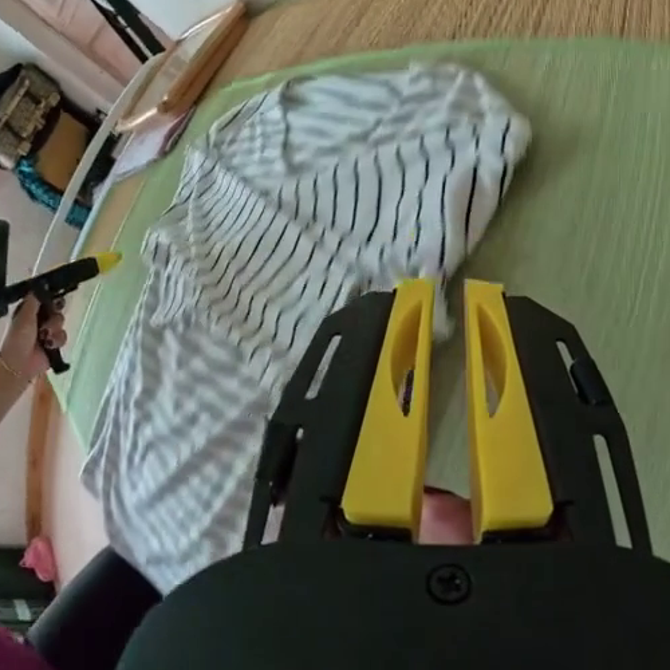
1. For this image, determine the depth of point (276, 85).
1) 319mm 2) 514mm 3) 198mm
2)
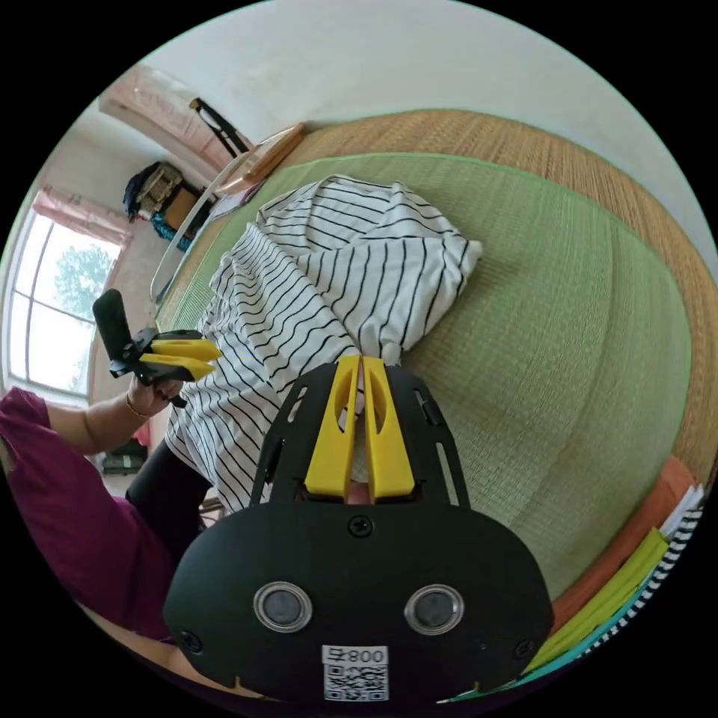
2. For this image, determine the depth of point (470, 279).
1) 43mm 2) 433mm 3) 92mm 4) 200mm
4)
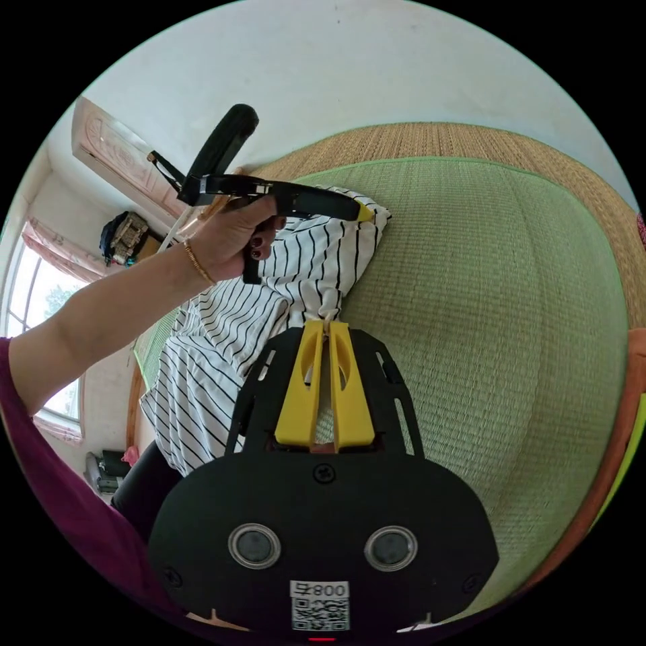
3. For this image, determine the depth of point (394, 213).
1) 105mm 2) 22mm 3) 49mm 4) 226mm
4)
